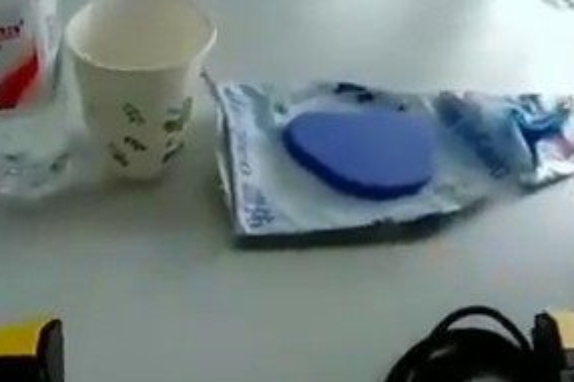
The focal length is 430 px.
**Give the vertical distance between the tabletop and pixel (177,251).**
0.0cm

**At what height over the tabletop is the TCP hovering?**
6.4cm

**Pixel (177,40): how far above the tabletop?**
6.4cm

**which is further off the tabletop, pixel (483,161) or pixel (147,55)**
pixel (147,55)

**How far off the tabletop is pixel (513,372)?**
0.0cm

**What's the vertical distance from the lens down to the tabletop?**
18.3cm

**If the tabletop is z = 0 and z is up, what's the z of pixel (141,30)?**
6.7cm

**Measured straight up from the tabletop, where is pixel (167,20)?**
7.2cm

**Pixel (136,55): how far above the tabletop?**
5.4cm

